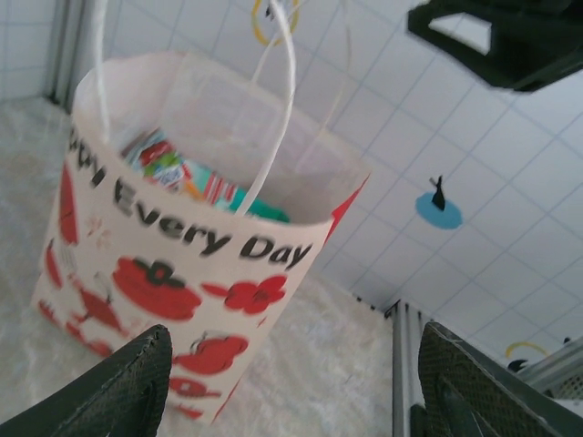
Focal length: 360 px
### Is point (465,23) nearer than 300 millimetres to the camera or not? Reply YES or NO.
NO

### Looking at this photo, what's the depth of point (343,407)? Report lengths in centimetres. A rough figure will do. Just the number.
44

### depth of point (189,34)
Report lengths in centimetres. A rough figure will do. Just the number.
55

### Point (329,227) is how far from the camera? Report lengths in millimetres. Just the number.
209

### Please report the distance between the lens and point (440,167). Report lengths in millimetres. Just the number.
550

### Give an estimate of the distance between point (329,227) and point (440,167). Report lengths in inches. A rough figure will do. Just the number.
16

